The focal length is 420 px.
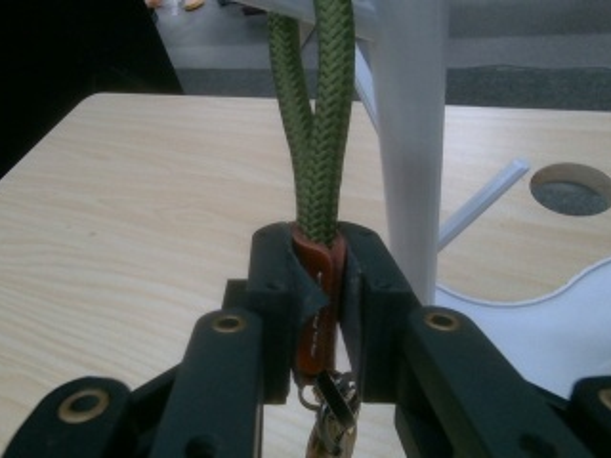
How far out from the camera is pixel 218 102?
1.490ft

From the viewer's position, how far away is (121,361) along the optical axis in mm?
275

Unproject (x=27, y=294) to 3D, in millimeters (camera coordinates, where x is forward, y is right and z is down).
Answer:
(330, -233, 55)

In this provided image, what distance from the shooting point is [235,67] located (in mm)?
1863

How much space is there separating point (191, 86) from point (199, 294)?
5.700 ft

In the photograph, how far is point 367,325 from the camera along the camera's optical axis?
3.11 inches

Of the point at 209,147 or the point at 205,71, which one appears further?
the point at 205,71

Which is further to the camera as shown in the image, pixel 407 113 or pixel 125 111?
pixel 125 111

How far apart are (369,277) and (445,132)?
0.992 feet

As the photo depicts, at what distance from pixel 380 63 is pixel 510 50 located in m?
1.69

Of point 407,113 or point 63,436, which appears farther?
point 407,113

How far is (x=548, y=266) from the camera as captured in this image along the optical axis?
260 millimetres

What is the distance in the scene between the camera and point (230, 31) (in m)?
2.10

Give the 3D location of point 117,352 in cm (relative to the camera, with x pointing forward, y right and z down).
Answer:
(28.0, -13.1, 8.6)

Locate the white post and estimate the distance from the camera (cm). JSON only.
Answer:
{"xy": [415, 144], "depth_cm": 12.9}

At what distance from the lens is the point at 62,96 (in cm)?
103.1

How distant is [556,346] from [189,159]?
0.33 m

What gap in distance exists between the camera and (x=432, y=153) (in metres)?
0.13
